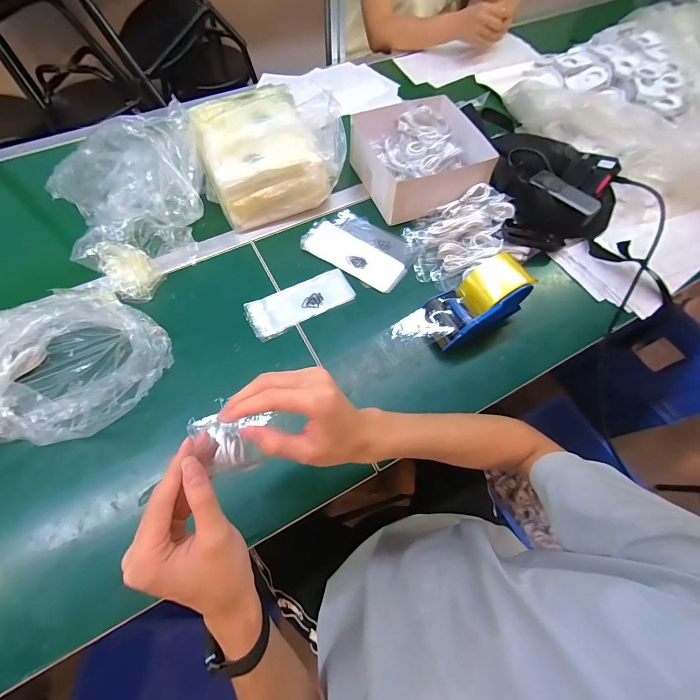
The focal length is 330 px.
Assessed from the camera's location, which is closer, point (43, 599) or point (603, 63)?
point (43, 599)

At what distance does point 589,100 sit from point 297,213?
66.8cm

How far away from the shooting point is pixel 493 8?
0.789 metres

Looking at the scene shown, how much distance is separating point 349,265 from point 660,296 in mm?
530

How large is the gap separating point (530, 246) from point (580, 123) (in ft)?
1.359

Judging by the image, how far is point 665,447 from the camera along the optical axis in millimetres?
1417

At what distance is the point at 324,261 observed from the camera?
0.574 m

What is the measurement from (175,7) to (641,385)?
2088mm

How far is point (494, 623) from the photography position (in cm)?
25.4

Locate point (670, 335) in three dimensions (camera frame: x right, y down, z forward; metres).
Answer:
(0.914, -0.041, 0.938)

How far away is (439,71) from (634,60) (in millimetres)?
425

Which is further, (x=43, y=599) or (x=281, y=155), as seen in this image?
(x=281, y=155)

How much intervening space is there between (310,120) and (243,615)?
0.674m

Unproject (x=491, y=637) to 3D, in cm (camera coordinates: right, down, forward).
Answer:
(10.5, 21.4, 24.5)

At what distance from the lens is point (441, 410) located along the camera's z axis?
0.479 m

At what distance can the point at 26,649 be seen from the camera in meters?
0.350

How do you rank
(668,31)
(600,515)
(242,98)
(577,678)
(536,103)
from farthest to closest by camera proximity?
(668,31) → (536,103) → (242,98) → (600,515) → (577,678)

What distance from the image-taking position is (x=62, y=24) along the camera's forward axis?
1113 mm

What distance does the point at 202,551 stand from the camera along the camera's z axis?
0.236m

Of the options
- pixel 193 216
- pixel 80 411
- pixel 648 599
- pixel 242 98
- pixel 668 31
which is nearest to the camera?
pixel 648 599

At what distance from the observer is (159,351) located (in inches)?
17.90

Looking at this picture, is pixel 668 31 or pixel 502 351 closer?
pixel 502 351

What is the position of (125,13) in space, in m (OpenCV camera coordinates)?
(-0.788, -1.178, 1.152)
